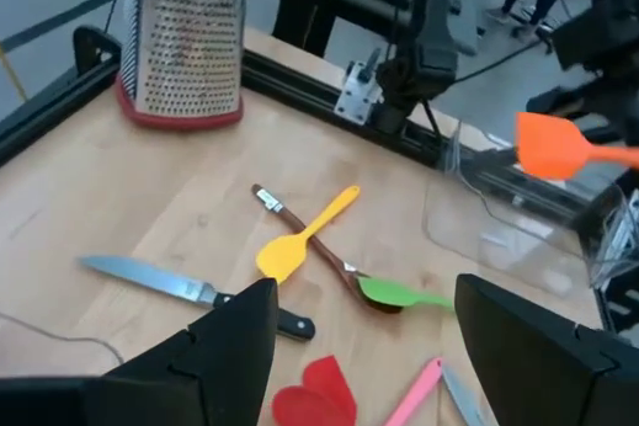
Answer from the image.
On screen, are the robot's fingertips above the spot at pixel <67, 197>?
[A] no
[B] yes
[A] no
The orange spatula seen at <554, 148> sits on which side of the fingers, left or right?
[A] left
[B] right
[B] right
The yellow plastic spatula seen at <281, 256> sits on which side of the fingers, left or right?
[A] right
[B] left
[B] left
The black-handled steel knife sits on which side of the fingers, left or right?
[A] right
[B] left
[B] left
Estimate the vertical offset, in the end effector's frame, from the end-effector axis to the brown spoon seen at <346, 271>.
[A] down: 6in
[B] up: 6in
[A] down: 6in
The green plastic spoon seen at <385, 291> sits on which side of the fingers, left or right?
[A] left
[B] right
[B] right
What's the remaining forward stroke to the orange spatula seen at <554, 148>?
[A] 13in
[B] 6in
[B] 6in
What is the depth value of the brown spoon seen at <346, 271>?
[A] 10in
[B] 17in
[B] 17in
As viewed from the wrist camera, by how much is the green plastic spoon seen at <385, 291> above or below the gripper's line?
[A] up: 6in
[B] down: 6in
[B] down: 6in
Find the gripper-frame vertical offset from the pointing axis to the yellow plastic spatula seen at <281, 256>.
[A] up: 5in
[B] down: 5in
[B] down: 5in
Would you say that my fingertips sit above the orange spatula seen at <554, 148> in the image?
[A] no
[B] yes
[A] no
